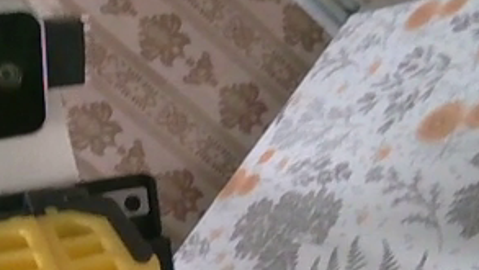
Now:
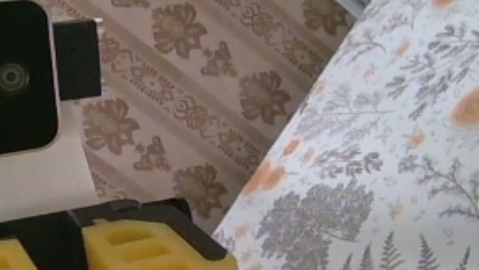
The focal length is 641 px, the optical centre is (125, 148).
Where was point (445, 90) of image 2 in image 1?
[411, 108]
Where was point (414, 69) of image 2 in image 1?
[384, 87]
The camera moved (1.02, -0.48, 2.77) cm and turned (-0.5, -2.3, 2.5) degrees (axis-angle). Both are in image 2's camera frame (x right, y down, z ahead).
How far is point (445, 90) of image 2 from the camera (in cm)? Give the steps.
In image 1: (411, 108)
Lens distortion: small
Without the rotation = (411, 108) rotated by (0.5, 2.3, -2.5) degrees = (440, 88)
Disparity in x = 440 - 445 = -5 px, too small to triangulate
Depth by eye ≈ 50.3 cm
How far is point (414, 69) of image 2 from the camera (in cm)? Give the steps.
In image 1: (384, 87)
Lens distortion: small
Without the rotation = (384, 87) rotated by (0.5, 2.3, -2.5) degrees = (412, 68)
Disparity in x = 412 - 414 = -2 px, too small to triangulate
Depth by eye ≈ 56.1 cm
